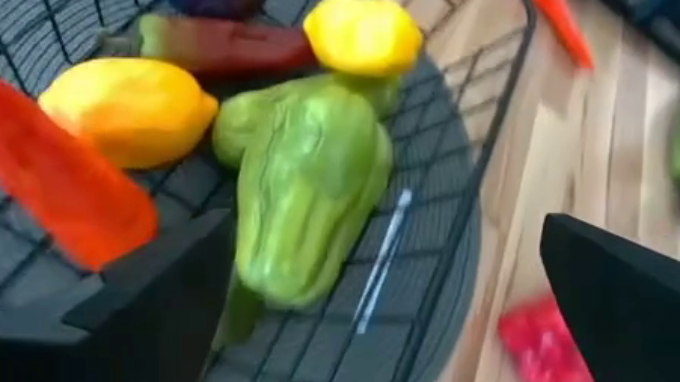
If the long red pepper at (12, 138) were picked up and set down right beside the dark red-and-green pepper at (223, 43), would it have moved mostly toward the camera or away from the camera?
away from the camera
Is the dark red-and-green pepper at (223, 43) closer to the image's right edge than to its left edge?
no
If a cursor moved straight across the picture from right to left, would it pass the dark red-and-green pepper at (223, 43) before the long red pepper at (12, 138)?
yes
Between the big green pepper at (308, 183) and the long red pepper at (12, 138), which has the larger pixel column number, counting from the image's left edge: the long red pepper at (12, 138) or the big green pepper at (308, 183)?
the big green pepper
